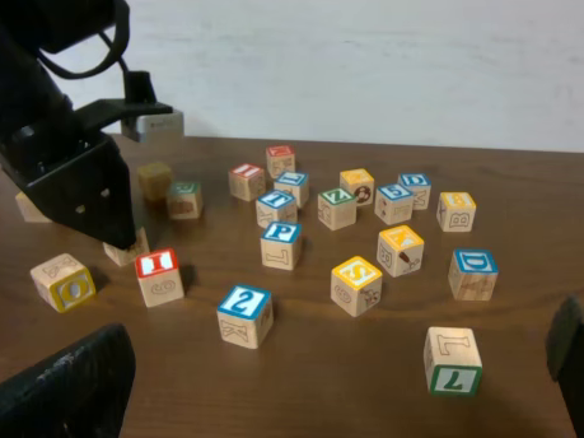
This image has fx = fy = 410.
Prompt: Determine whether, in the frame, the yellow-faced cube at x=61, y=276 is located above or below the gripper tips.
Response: above

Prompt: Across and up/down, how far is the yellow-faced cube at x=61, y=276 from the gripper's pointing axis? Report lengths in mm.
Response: 209 to the left / 106 down

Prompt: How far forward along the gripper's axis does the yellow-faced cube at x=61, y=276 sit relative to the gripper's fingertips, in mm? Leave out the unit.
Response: 187

